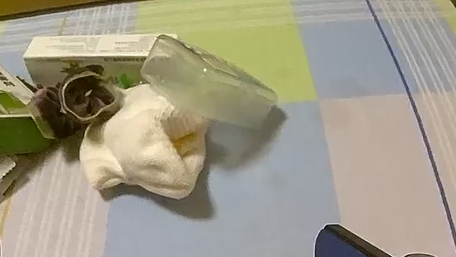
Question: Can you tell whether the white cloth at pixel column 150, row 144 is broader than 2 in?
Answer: yes

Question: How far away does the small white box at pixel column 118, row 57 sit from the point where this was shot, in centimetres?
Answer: 35.8 cm

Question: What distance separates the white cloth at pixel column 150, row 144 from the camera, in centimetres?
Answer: 27.4 cm

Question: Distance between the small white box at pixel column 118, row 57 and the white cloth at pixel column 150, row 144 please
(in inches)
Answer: 4.2 in

